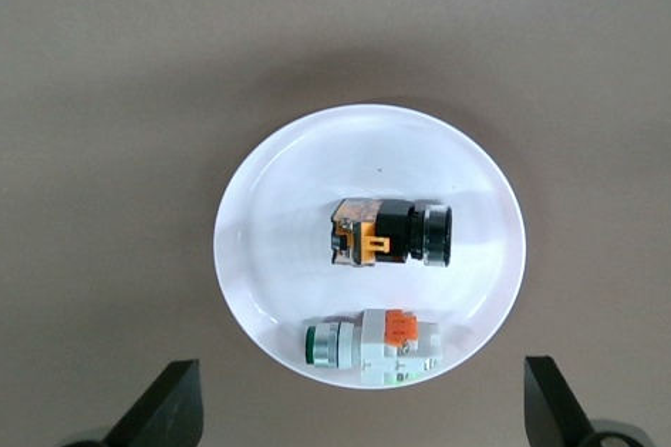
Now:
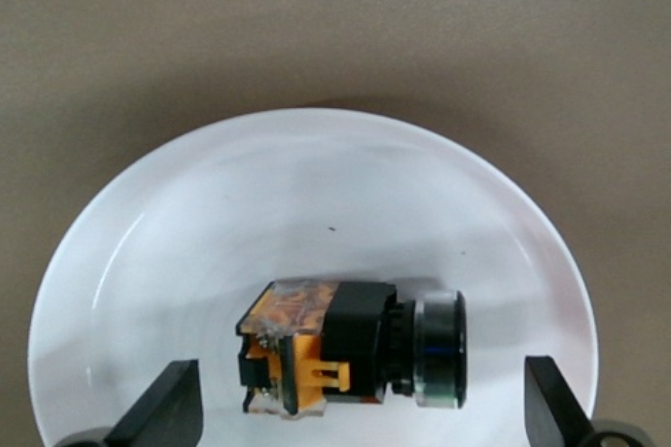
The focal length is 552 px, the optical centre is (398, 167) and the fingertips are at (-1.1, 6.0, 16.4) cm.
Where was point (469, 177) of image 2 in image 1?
[459, 145]
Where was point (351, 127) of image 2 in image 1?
[393, 114]
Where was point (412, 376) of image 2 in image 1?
[422, 248]
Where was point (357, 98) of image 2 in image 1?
[396, 98]
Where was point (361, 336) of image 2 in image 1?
[396, 225]
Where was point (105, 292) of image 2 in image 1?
[253, 200]
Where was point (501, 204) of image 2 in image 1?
[475, 160]
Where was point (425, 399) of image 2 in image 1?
[428, 261]
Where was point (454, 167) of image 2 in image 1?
[450, 139]
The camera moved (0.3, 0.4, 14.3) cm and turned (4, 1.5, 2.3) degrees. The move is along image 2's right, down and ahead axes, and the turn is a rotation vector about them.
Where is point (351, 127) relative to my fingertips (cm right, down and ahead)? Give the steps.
Same point in image 1: (393, 114)
Lens distortion: small
Corrected for the turn = (393, 114) rotated by (-4, -1.5, -2.3) degrees = (377, 153)
Shift in x = 377 - 351 = 26 px
Pixels from centre = 377 - 398 = -21 px
Depth = (focal length * move right - pixels from centre * move ahead) / shift = (552 * 0.3 - (-21) * 14.3) / 26 = (165.6 - (-300.3)) / 26 = 465.9 / 26 = 17.9 cm
Right of the camera = (x - centre x) * depth / focal length = (351 - 398) * 17.9 / 552 = -1.5 cm
Down from the camera = (y - centre y) * depth / focal length = (127 - 167) * 17.9 / 552 = -1.3 cm
From the fingertips = (right, down, depth) - fingertips = (-1.5, -1.3, 17.9) - (-1.1, 6.0, 16.4) = (-0.4, -7.3, 1.5) cm
Would closing now pinch that exact spot? no
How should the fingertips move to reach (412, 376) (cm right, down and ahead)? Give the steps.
Same point in image 1: (422, 248)
Lens distortion: small
Corrected for the turn = (422, 248) rotated by (-4, -1.5, -2.3) degrees = (412, 287)
Shift in y = 287 - 376 = -89 px
Pixels from centre = 287 - 167 = 120 px
Depth = (focal length * move down - pixels from centre * move ahead) / shift = (552 * 0.4 - 120 * 14.3) / (-89) = (220.8 - 1716) / (-89) = -1495.2 / (-89) = 16.8 cm
Right of the camera = (x - centre x) * depth / focal length = (412 - 398) * 16.8 / 552 = 0.4 cm
Down from the camera = (y - centre y) * depth / focal length = (376 - 167) * 16.8 / 552 = 6.4 cm
From the fingertips = (right, down, depth) - fingertips = (0.4, 6.4, 16.8) - (-1.1, 6.0, 16.4) = (1.5, 0.4, 0.4) cm
Would closing now pinch that exact spot? yes
